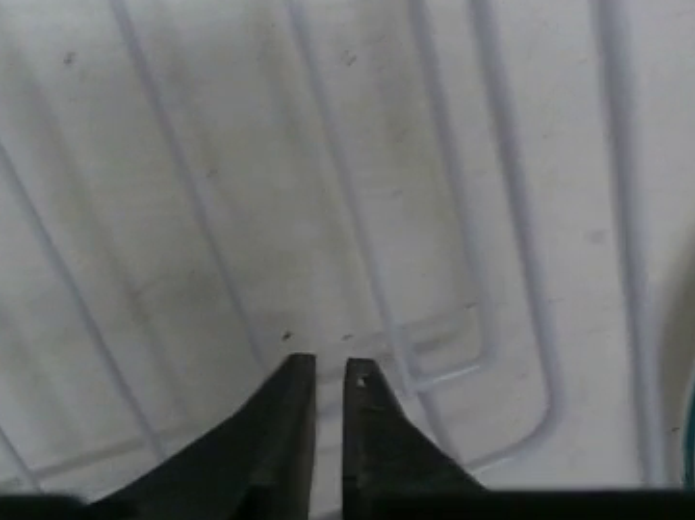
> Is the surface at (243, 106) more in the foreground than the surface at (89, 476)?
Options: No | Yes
No
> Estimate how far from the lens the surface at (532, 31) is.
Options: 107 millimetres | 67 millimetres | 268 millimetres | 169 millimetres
169 millimetres
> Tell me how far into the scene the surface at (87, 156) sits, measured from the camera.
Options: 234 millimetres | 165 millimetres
165 millimetres
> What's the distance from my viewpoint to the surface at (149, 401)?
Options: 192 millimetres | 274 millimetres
192 millimetres
